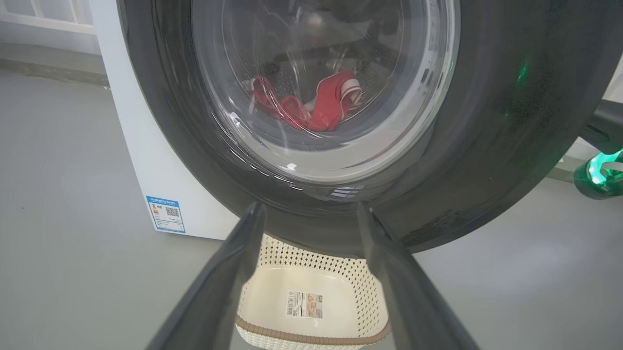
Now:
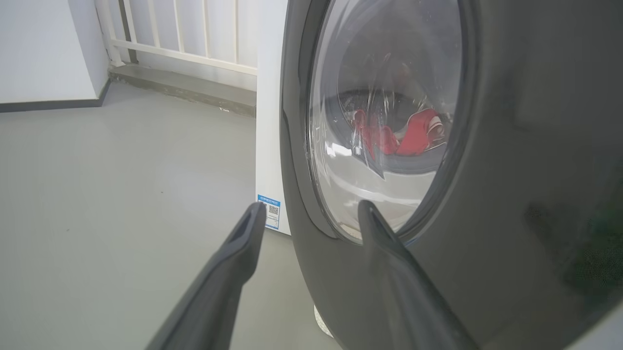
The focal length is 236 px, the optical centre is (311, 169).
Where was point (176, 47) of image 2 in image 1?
[30, 11]
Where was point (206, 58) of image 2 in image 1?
[76, 24]
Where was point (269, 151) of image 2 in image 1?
[144, 141]
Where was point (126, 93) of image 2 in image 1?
out of view
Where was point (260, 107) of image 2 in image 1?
[114, 80]
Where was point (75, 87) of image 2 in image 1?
out of view
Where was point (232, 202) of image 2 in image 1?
[124, 207]
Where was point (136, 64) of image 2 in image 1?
out of view
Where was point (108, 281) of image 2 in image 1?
out of view
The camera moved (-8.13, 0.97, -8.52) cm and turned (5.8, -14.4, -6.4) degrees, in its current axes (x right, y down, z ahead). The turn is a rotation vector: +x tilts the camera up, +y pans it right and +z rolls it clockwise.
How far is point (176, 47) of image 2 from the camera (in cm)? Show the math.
In image 1: (30, 11)
Lens distortion: too large to triangulate
Depth by eye ≈ 125.4 cm
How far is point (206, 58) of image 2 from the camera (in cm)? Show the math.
In image 1: (76, 24)
Lens distortion: too large to triangulate
Depth by eye ≈ 122.8 cm
